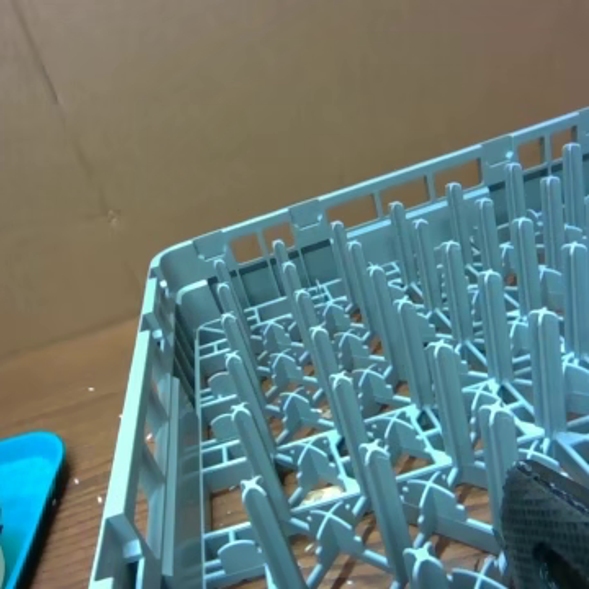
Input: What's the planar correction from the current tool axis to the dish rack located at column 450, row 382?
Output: right by 103 mm; down by 83 mm
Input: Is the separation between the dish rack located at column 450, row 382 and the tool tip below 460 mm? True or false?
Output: true
